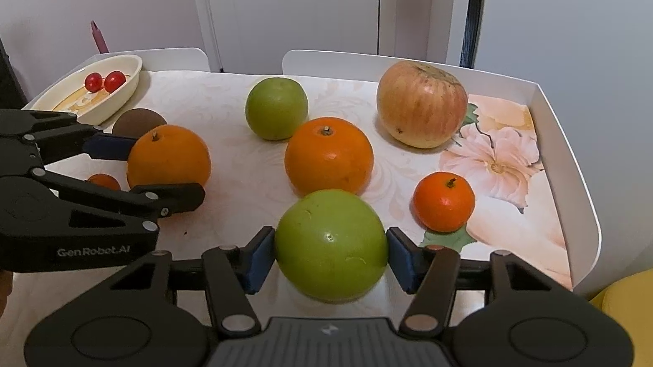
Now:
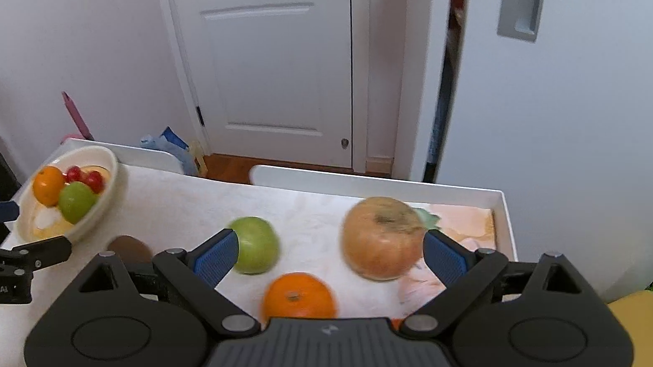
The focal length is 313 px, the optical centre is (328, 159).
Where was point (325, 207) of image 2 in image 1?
[357, 92]
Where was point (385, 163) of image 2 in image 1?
hidden
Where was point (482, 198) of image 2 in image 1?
[518, 89]
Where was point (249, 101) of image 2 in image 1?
[273, 64]
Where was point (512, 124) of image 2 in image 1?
[541, 33]
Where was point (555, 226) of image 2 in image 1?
[586, 164]
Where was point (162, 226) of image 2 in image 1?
[181, 110]
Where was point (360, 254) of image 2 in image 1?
[398, 102]
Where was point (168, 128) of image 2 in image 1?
hidden
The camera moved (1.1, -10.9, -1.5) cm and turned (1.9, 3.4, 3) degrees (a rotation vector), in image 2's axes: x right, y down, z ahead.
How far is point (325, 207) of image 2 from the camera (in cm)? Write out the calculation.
In image 1: (357, 92)
Lens distortion: small
Corrected for the turn = (357, 92) rotated by (-1.9, -3.4, -3) degrees = (335, 102)
Disparity in y = 102 − 207 = -105 px
Pixels from centre = 102 − 159 = -57 px
Depth = (focal length × move down − pixels from centre × move ahead) / disparity = (313 × (-10.9) − (-57) × (-1.5)) / (-105) = (-3411.7 − 85.5) / (-105) = -3497.2 / (-105) = 33.3 cm
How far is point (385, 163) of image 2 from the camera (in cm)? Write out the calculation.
In image 1: hidden, so can't triangulate
Depth ≈ 141.0 cm
